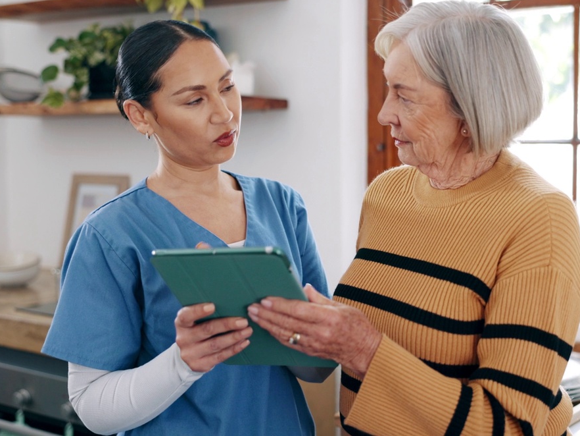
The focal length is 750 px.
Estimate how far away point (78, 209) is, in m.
2.82
